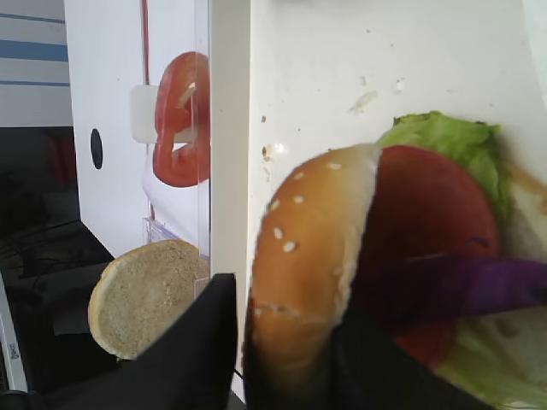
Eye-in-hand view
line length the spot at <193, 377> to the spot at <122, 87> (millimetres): 454
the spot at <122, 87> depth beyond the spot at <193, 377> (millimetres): 399
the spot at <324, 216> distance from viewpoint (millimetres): 86
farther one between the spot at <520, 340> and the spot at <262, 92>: spot at <262, 92>
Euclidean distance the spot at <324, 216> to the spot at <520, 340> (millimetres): 91
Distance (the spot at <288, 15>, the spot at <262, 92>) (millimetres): 47
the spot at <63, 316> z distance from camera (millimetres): 1533
